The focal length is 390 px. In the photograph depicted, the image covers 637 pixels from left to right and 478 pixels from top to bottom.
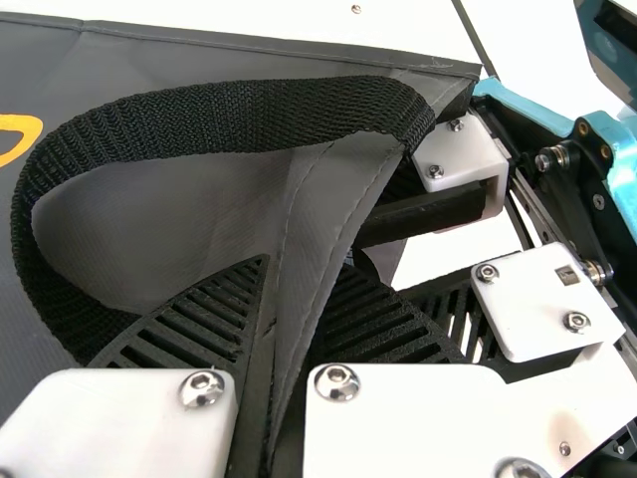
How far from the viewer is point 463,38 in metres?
0.52

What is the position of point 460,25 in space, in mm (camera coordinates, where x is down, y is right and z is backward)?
(-280, 192, -521)

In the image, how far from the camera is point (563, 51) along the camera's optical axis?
1.902 feet

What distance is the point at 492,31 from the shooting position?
539mm

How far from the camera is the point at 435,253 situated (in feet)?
1.38

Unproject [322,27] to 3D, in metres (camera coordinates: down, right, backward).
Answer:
(-0.236, 0.005, -0.444)

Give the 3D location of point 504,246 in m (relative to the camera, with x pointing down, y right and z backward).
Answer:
(0.016, 0.219, -0.455)

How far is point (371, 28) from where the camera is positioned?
0.47 metres

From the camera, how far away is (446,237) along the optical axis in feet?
1.42

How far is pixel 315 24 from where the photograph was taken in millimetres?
441

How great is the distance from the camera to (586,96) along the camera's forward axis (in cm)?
57.2

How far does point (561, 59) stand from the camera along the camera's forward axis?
574 mm
